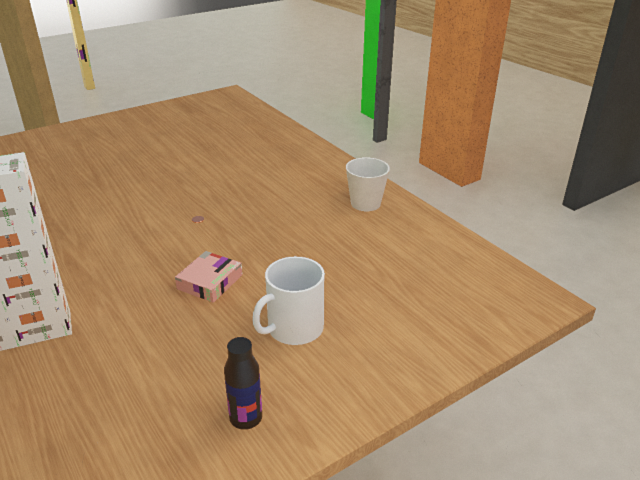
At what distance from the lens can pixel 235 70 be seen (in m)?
4.053

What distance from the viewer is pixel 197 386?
87.0cm

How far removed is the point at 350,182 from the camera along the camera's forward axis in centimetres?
123.7

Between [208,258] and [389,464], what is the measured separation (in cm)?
82.2

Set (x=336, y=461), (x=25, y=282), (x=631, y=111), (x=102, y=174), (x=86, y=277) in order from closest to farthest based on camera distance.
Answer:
(x=336, y=461), (x=25, y=282), (x=86, y=277), (x=102, y=174), (x=631, y=111)

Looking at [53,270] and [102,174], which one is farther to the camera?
[102,174]

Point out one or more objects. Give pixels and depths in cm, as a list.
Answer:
- cup [366, 187]: 122.1 cm
- box [209, 276]: 103.5 cm

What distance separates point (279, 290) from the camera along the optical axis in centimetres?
88.8

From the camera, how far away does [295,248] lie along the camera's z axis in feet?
3.780

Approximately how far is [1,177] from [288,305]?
1.359ft

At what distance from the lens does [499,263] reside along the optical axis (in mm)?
1116

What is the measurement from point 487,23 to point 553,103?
142.3 centimetres

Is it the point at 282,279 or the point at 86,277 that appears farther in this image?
the point at 86,277

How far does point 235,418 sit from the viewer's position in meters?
0.801

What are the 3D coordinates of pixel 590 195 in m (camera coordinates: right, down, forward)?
(1.140, -0.187, 2.619)

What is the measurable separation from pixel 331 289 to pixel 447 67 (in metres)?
1.833

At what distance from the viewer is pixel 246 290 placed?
1048mm

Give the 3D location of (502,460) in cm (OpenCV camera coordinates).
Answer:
(46.7, 56.4, 158.9)
